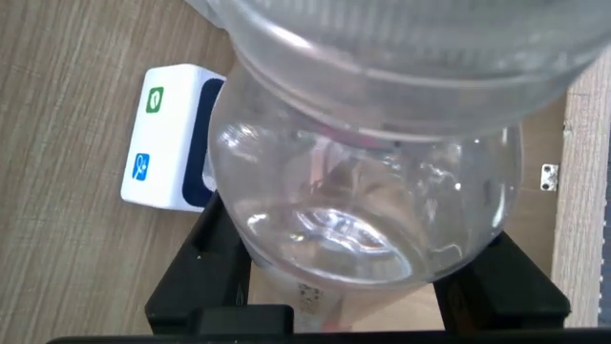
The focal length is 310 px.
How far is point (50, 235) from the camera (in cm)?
19.2
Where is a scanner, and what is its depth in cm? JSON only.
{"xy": [171, 143], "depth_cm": 19.9}
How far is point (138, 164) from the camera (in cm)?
21.1
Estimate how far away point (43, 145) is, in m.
0.19
